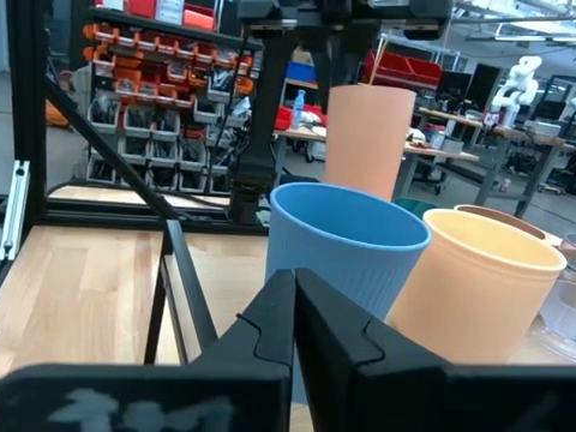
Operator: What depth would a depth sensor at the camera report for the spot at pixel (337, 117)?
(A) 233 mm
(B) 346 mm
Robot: (B)
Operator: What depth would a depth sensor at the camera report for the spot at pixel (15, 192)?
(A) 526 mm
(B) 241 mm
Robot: (A)
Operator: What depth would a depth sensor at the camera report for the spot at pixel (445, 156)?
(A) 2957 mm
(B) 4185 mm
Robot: (A)
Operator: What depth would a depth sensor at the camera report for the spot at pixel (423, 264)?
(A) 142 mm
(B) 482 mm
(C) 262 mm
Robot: (C)
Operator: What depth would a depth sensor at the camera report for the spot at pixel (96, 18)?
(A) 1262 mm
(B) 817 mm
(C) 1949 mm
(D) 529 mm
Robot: (C)
